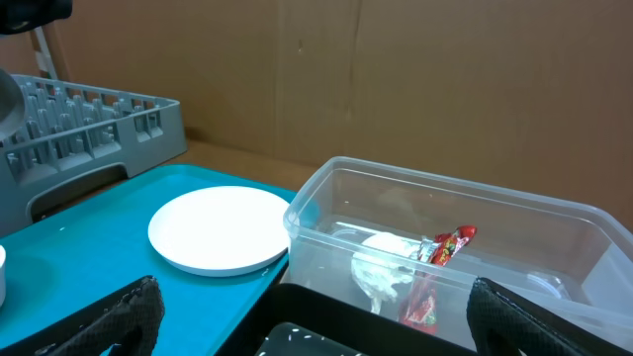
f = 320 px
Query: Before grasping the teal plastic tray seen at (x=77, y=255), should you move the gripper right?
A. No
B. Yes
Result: A. No
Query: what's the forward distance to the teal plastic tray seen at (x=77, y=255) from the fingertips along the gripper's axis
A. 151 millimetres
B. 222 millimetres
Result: B. 222 millimetres
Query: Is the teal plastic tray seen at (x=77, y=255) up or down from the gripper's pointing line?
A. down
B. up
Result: A. down
